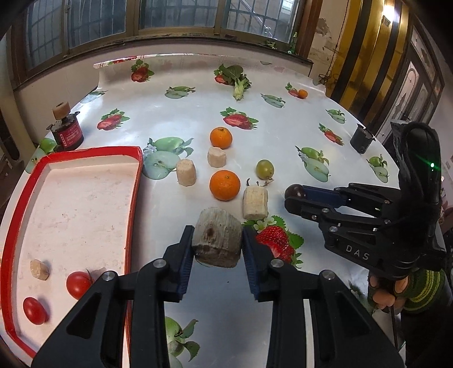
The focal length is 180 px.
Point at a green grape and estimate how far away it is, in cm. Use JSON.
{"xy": [264, 169], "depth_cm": 23.0}
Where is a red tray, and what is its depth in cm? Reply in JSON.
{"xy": [136, 198], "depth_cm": 18.1}
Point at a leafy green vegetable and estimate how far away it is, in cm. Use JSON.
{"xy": [239, 80], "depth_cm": 43.9}
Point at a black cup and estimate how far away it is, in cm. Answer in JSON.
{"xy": [361, 140], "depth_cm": 34.1}
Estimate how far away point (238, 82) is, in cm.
42.7
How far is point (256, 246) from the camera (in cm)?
9.4
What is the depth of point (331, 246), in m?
0.11
